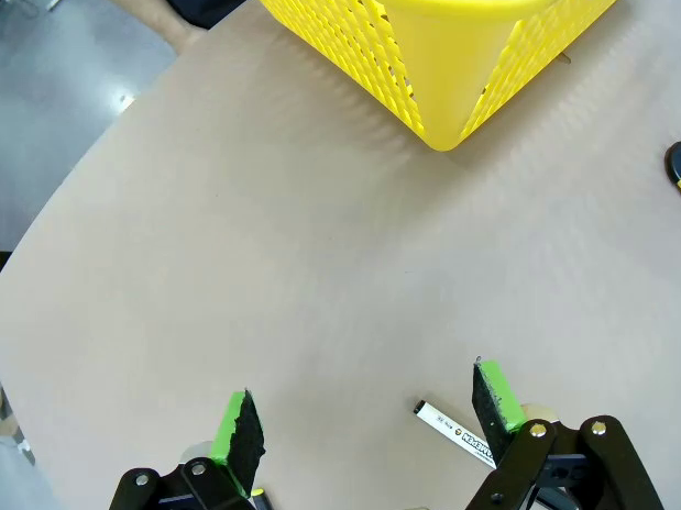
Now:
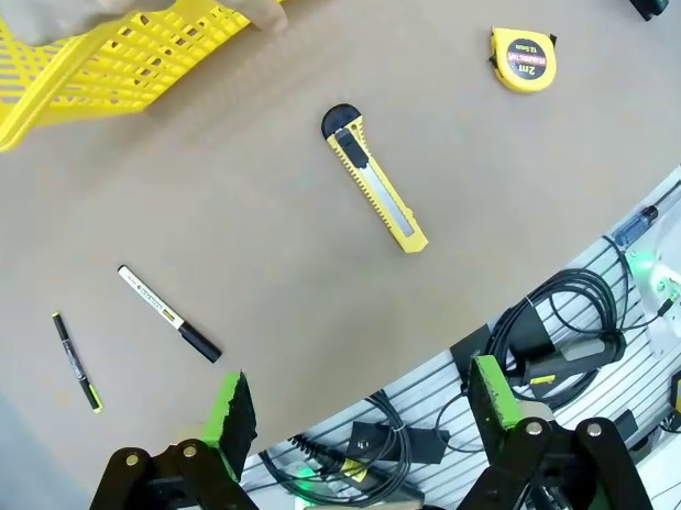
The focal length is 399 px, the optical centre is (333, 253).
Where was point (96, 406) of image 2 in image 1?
out of view
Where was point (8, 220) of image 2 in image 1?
[159, 317]
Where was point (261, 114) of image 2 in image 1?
[614, 164]
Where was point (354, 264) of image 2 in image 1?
out of view
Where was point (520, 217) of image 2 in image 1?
out of view
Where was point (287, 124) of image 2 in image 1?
[643, 177]
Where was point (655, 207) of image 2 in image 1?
out of view
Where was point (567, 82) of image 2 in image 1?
out of view
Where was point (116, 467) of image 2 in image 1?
on the gripper
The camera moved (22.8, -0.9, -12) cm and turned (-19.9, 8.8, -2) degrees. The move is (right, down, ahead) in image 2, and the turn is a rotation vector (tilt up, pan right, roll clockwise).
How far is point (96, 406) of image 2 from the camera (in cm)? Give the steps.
In image 1: out of view, so can't triangulate
Estimated depth ≈ 40.6 cm
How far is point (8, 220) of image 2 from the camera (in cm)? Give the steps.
In image 1: (159, 317)
Lens distortion: too large to triangulate
Estimated depth ≈ 37.1 cm
